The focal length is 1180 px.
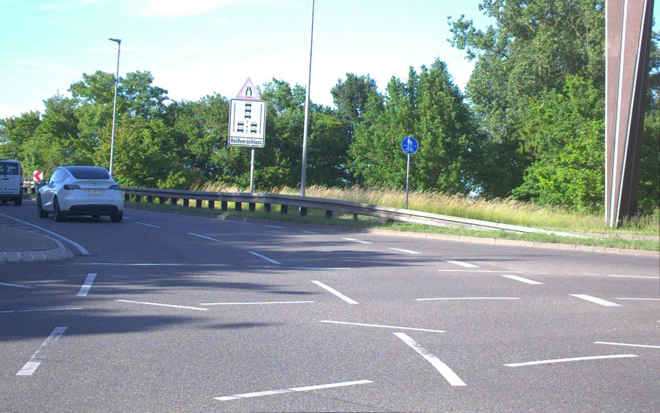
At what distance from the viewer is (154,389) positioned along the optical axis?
8.76 m

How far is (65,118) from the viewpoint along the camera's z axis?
79941 millimetres

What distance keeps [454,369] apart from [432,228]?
1983 centimetres

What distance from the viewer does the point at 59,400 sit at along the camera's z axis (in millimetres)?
8215

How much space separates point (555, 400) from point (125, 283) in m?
9.32

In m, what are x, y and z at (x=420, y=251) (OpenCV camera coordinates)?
(1.96, 1.02, 24.83)

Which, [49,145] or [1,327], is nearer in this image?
[1,327]

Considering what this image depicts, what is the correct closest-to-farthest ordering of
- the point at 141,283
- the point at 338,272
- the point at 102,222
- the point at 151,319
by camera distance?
the point at 151,319 < the point at 141,283 < the point at 338,272 < the point at 102,222

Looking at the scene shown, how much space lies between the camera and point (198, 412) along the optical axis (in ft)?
25.9

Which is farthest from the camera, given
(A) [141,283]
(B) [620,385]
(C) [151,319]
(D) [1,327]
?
(A) [141,283]

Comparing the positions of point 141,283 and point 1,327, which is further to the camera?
point 141,283

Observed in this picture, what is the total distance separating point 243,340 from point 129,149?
61131 millimetres

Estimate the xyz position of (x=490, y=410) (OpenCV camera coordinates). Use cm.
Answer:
(113, 144, 822)

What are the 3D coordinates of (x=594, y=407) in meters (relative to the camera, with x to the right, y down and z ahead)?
(1.91, 1.46, 8.43)

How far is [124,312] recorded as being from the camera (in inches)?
533

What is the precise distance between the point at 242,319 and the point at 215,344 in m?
2.08

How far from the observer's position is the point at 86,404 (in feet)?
26.9

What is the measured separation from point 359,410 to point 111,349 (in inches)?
132

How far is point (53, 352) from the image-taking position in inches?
405

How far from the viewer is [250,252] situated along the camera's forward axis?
77.0 feet

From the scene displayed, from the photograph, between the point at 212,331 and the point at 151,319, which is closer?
the point at 212,331

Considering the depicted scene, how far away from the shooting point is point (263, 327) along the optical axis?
41.0 feet

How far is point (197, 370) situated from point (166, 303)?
4.95 meters
